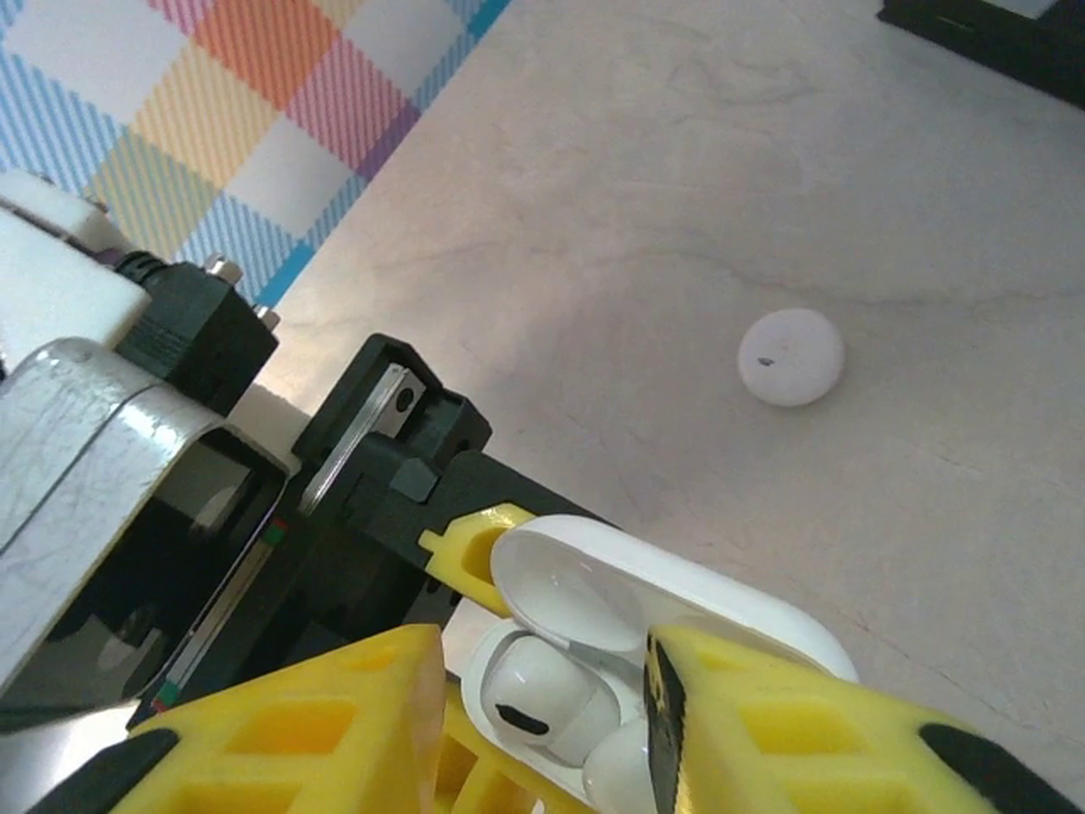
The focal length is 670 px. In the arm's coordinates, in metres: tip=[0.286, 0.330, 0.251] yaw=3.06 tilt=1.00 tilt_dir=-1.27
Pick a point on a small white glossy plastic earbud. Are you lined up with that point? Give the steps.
Small white glossy plastic earbud: at (545, 702)
Spot straight below the gripper: (597, 667)
Gap right in the image ≈ -0.007 m
Gap up in the image ≈ -0.005 m
Image right, in the arm's axes = (cos(yaw), sin(yaw)) = (cos(3.06), sin(3.06)) = (-0.997, 0.082)
Image up, in the arm's axes = (-sin(yaw), cos(yaw)) = (-0.082, -0.997)
Move = gap right * image right + gap up * image up = -0.007 * (-0.997, 0.082) + (-0.005) * (-0.082, -0.997) = (0.007, 0.004) m
New position = tip + move = (0.286, 0.330) + (0.007, 0.004) = (0.293, 0.334) m
Length of the move = sqrt(0.007^2 + 0.004^2) = 0.008 m
Lined up (within 0.02 m)? 0.008 < 0.02, so yes
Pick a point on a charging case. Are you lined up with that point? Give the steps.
Charging case: at (585, 585)
Spot straight below the gripper: (597, 667)
Gap right in the image ≈ 0.001 m
Gap up in the image ≈ 0.012 m
Image right, in the arm's axes = (cos(yaw), sin(yaw)) = (cos(3.06), sin(3.06)) = (-0.997, 0.082)
Image up, in the arm's axes = (-sin(yaw), cos(yaw)) = (-0.082, -0.997)
Move = gap right * image right + gap up * image up = 0.001 * (-0.997, 0.082) + 0.012 * (-0.082, -0.997) = (-0.002, -0.012) m
New position = tip + move = (0.286, 0.330) + (-0.002, -0.012) = (0.284, 0.318) m
Length of the move = sqrt((-0.002)^2 + (-0.012)^2) = 0.012 m
Lined up (within 0.02 m)? 0.012 < 0.02, so yes
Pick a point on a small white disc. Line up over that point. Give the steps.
Small white disc: at (792, 348)
Spot straight below the gripper: (597, 667)
Gap right in the image ≈ 0.016 m
Gap up in the image ≈ 0.153 m
Image right, in the arm's axes = (cos(yaw), sin(yaw)) = (cos(3.06), sin(3.06)) = (-0.997, 0.082)
Image up, in the arm's axes = (-sin(yaw), cos(yaw)) = (-0.082, -0.997)
Move = gap right * image right + gap up * image up = 0.016 * (-0.997, 0.082) + 0.153 * (-0.082, -0.997) = (-0.028, -0.151) m
New position = tip + move = (0.286, 0.330) + (-0.028, -0.151) = (0.258, 0.179) m
Length of the move = sqrt((-0.028)^2 + (-0.151)^2) = 0.154 m
Lined up already (within 0.02 m)? 0.154 >= 0.02, so no
